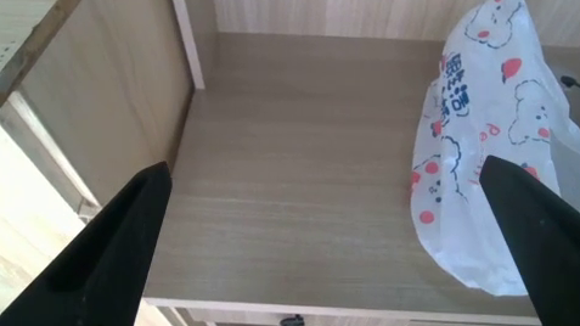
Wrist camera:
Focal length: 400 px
<question>Can you tell how far the spot at pixel (457,248) is from the camera? Report lengths in mm. Just the number.</question>
<answer>427</answer>
<question>How much distance separates the camera from the spot at pixel (519,82)? Report lengths in mm. Just the number.</question>
<answer>430</answer>
<question>What is the depth separation between the spot at pixel (451,127) and the spot at pixel (309,95), the farther of the two? Report lengths in mm. Just the number.</question>
<answer>150</answer>
<question>how far between the spot at pixel (156,63) and the spot at pixel (559,39)
Report lengths in mm. Just the number.</question>
<answer>656</answer>
<question>the depth at the spot at pixel (156,63)? Report lengths in mm. Just the number.</question>
<answer>495</answer>
<question>Say the depth of the spot at pixel (559,39). Report lengths in mm. Just the number.</question>
<answer>698</answer>
